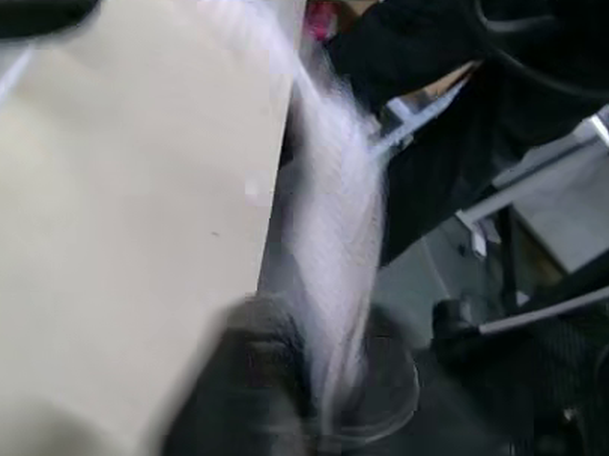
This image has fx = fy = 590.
### Next, the distance between the surface at column 346, row 420 and the surface at column 319, row 455.
0.2 inches

### How far back from the lens is the surface at column 418, row 361?
1) 4.7 inches
2) 2.7 inches
3) 1.6 inches
2)

### How far off is the surface at column 394, row 416 from whoever took this picture?
1) 1.1 inches
2) 1.6 inches
3) 2.5 inches
3)

### what is distance of the surface at column 319, row 455 to the camera
1) 2.5 inches
2) 1.7 inches
1)

